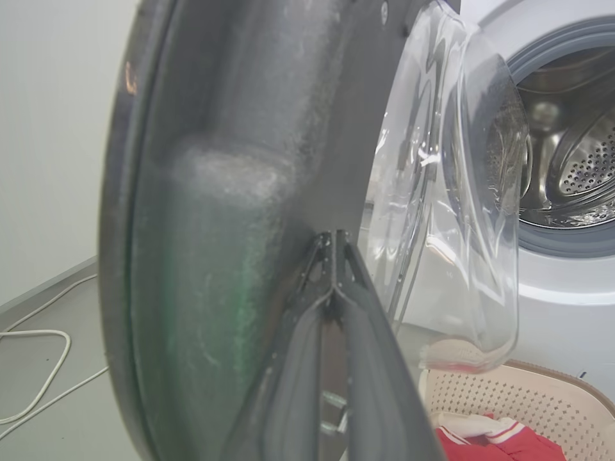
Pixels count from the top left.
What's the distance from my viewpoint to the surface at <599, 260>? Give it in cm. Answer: 44.6 cm
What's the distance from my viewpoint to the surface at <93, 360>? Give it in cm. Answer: 74.0 cm
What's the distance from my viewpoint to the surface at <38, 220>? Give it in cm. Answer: 83.5 cm
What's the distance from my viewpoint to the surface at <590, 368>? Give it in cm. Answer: 51.6 cm
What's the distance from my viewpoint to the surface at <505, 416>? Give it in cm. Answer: 52.9 cm
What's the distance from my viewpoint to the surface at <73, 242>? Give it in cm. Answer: 88.8 cm
